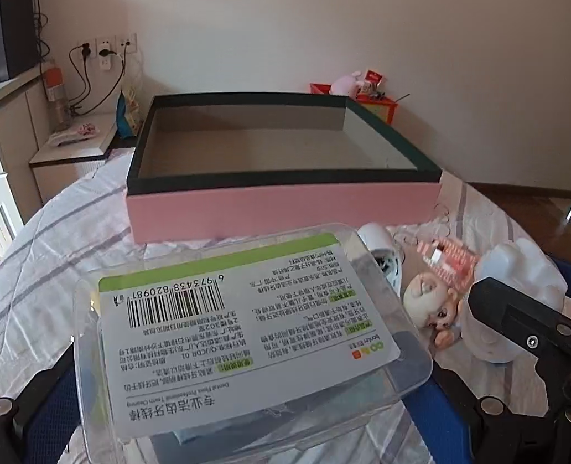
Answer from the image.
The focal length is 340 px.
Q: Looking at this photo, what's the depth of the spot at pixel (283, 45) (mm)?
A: around 1262 millimetres
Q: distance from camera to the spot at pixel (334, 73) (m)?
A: around 1.384 metres
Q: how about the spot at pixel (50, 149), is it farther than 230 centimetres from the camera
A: no
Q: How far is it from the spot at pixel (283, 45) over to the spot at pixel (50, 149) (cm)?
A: around 99.7 centimetres
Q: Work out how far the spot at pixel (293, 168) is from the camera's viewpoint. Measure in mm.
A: around 377 millimetres
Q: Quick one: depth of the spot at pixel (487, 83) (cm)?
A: around 156.6 centimetres
